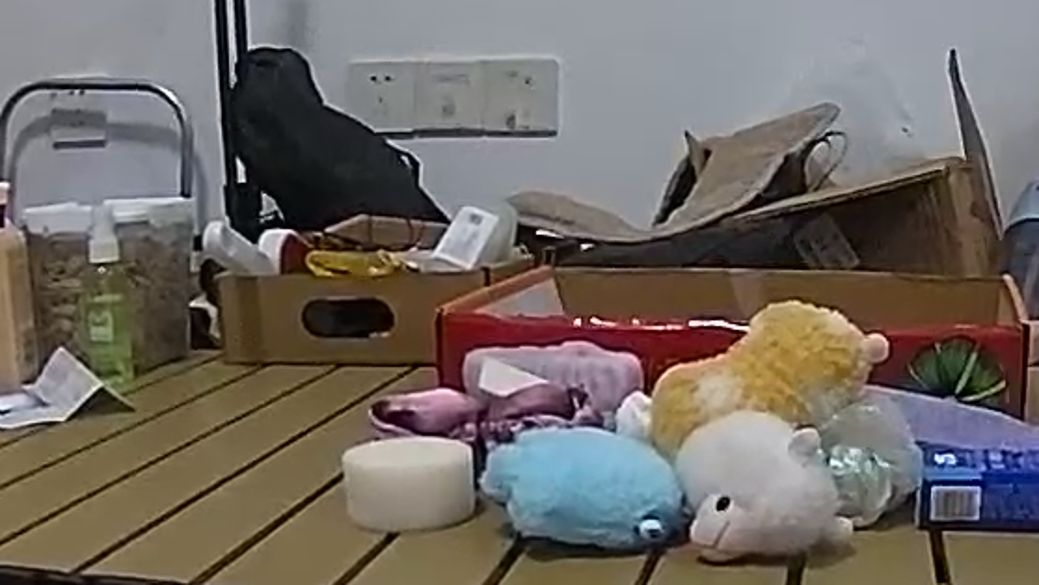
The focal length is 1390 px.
If the robot picked up the blue plush near (565, 485), it would carry it to the red box near (958, 332) by moving it to the right in the frame.
from the camera's view, the yellow plush near (801, 366) is, relative to the red box near (958, 332), on the left.
The way the blue plush near (565, 485) must go, vertically in the frame, to land at the yellow plush near (801, 366) is up.
